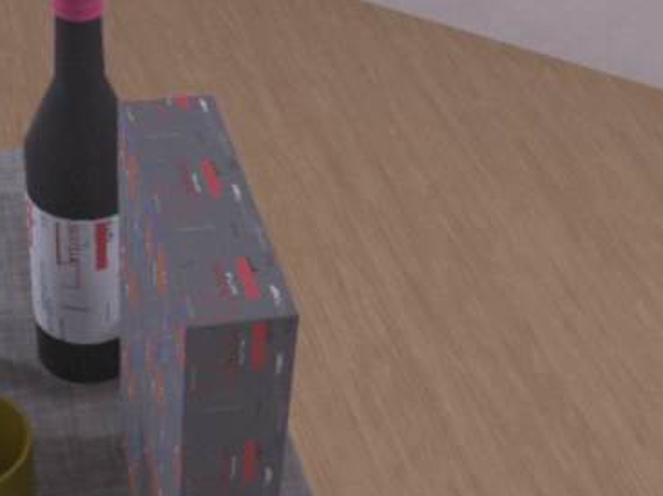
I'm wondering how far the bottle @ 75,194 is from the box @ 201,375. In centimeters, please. 26.7 centimetres.
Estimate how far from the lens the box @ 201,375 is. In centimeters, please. 65.1 centimetres.
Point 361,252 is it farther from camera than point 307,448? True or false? True.
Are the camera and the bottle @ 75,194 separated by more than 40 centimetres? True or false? True.
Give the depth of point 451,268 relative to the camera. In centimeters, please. 252.4 centimetres.
